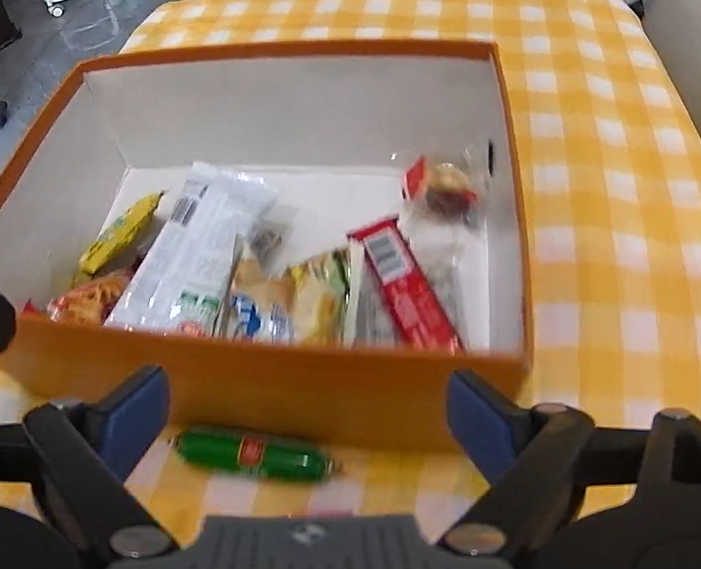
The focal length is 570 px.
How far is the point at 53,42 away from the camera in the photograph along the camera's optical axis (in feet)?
4.774

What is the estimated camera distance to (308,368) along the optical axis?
217 mm

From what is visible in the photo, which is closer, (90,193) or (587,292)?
(587,292)

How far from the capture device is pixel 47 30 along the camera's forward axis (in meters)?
1.510

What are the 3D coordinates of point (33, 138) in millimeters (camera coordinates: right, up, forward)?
(-203, 91, 318)

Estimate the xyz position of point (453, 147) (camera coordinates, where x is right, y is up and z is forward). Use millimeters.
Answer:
(71, 93, 381)

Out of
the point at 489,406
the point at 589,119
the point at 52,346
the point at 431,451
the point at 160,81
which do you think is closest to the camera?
the point at 489,406

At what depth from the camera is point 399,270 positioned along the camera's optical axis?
12.60 inches

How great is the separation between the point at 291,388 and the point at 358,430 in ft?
0.167

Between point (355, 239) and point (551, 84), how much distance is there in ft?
0.834

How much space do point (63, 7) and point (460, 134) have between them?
5.938 ft

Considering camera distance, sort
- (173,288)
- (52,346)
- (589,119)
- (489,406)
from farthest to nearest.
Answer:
(589,119) > (173,288) > (52,346) > (489,406)

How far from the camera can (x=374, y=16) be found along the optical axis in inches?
21.52

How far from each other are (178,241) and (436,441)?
185 millimetres

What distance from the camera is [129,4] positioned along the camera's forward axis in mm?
1532

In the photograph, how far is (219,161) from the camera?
422mm

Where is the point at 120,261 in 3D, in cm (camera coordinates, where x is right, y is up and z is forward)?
(-14.8, 1.4, 34.8)

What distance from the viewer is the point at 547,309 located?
335 mm

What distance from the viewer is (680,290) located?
1.087ft

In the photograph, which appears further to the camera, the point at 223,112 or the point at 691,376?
the point at 223,112

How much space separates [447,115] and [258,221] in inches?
5.54

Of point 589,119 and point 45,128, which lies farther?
point 589,119

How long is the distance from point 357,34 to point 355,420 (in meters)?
0.413
